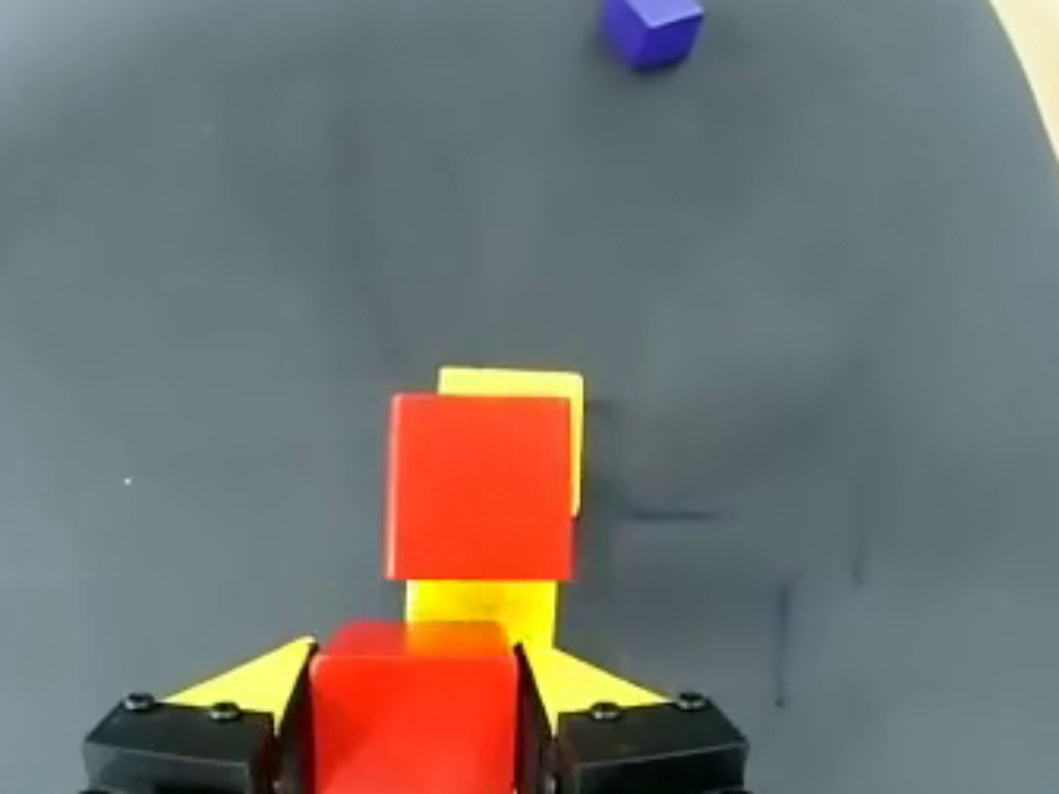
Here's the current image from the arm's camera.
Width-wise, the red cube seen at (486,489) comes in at 1.2 inches.
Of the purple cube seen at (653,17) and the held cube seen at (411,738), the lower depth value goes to the held cube.
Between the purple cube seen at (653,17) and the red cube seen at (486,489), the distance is 8.7 inches.
